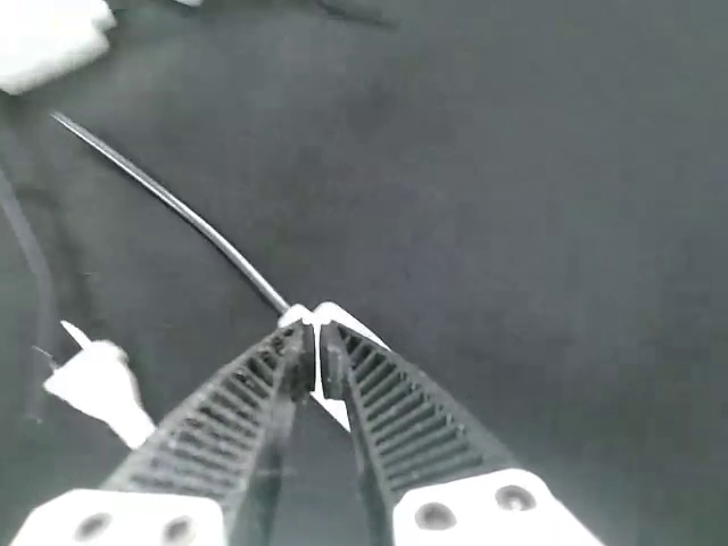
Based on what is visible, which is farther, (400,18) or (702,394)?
(400,18)

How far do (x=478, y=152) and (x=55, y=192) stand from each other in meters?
0.176

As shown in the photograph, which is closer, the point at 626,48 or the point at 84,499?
the point at 84,499

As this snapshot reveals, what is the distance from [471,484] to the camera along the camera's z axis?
79mm

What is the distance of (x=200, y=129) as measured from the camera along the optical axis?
0.222 meters

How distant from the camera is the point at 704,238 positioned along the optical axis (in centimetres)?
21.1

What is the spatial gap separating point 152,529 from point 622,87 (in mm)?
245

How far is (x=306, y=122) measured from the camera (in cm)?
22.3

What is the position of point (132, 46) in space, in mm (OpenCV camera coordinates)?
(-101, -99, 234)

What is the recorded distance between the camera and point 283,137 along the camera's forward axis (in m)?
0.221

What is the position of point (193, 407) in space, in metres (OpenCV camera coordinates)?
(-0.030, 0.026, 0.096)

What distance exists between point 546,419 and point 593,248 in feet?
0.232

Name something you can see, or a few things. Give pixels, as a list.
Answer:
- white plug (339, 317)

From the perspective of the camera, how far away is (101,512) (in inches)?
2.84

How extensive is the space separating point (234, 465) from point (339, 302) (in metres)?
0.118

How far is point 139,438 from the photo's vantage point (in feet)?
0.606

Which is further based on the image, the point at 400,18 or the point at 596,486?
the point at 400,18

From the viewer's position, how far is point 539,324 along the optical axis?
199mm
